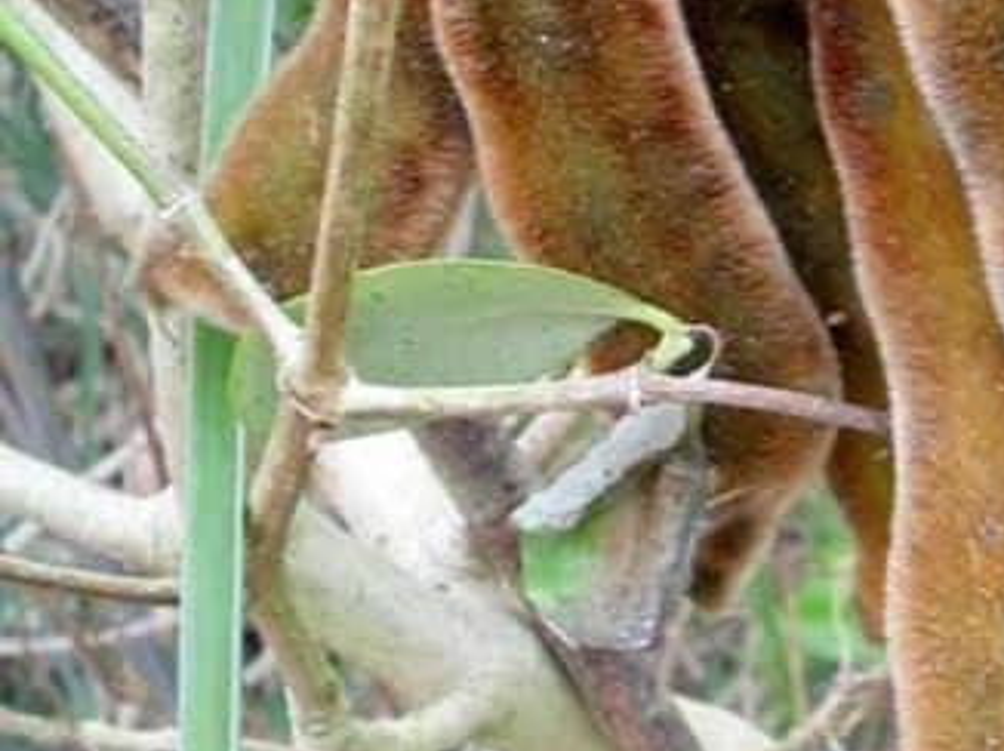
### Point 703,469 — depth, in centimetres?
About 30.5 cm.

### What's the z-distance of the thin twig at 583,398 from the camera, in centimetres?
About 26.1 cm.

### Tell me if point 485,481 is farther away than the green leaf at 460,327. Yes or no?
Yes.

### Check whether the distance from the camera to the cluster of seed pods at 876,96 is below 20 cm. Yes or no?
No.

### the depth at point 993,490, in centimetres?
About 27.8 cm.

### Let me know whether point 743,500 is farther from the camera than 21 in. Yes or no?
No.

